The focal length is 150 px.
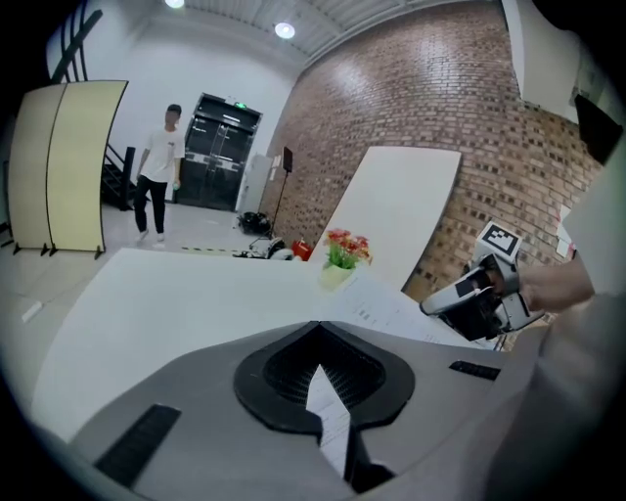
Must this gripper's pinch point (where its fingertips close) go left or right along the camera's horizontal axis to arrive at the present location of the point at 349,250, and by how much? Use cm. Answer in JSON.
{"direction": "right", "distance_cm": 9.7}

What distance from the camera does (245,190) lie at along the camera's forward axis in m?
3.796

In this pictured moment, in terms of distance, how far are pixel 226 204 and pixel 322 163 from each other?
3.797m

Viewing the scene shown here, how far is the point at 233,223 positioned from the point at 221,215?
0.730 m

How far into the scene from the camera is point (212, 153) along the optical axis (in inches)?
133.90

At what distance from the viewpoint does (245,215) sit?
10.264 ft

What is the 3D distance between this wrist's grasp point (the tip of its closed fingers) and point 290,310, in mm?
235

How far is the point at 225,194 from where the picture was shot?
4.146m

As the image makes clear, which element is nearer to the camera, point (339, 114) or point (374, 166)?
point (374, 166)

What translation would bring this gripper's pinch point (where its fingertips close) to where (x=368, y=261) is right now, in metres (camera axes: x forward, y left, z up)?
(0.326, -0.151, 0.018)

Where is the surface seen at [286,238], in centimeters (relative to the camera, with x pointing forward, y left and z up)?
(264.0, 54.4, 21.6)

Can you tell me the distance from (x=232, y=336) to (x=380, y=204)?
4.027 ft

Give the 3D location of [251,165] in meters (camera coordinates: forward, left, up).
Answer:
(3.603, 1.785, 2.347)

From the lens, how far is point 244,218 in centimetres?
308.1

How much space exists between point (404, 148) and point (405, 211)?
0.658m

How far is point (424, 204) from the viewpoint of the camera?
0.862 meters

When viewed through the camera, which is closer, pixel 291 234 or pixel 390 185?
pixel 390 185

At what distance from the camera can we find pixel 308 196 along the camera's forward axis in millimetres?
2197

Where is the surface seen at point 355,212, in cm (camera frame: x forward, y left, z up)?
(126.0, -34.7, 33.0)

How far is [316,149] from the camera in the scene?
7.005 feet

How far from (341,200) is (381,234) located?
579 mm

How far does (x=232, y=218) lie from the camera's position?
3771mm

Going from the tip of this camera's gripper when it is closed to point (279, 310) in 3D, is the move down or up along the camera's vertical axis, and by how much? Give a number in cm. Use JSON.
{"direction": "down", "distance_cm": 8.0}

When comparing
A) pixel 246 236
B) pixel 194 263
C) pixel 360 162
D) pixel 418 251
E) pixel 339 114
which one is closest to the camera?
pixel 194 263

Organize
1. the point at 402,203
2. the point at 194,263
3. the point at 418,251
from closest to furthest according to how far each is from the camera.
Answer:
the point at 194,263, the point at 418,251, the point at 402,203

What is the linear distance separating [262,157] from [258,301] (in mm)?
4320
